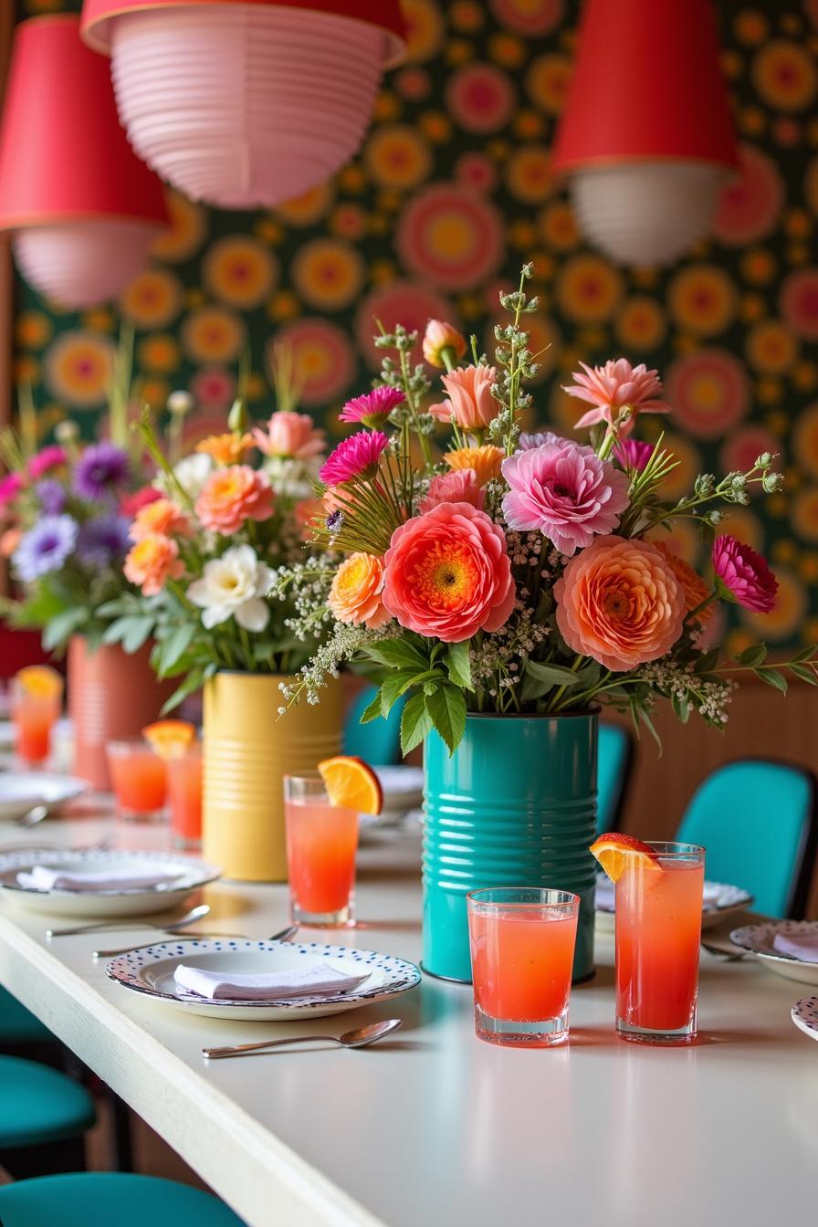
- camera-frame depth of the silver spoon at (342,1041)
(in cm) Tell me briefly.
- The silver spoon at (342,1041) sits 163.8cm from the camera.
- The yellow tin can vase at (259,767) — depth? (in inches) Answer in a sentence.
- The yellow tin can vase at (259,767) has a depth from the camera of 88.3in.
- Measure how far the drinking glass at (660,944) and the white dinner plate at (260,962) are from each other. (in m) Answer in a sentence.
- In the real scene, the drinking glass at (660,944) and the white dinner plate at (260,962) are separated by 0.317m, point to point.
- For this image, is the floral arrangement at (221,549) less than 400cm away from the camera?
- Yes.
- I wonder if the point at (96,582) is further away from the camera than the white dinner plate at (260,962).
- Yes.
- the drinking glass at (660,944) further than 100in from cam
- No.
